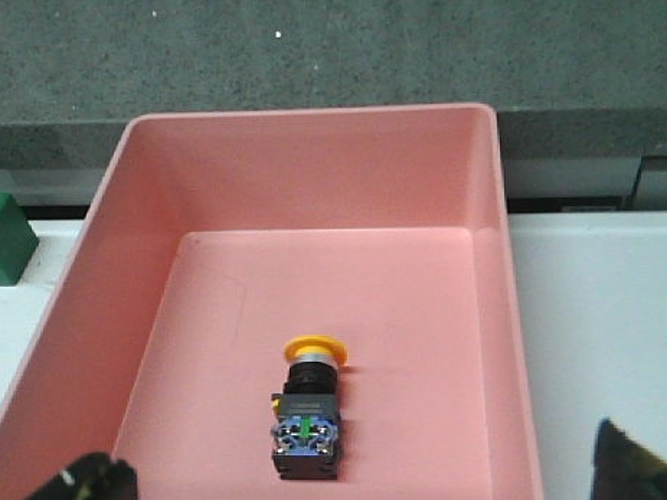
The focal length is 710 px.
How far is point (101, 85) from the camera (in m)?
0.517
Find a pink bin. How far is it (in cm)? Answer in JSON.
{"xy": [244, 231], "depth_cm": 53.5}
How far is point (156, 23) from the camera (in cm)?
57.1
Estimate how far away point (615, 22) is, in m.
0.518
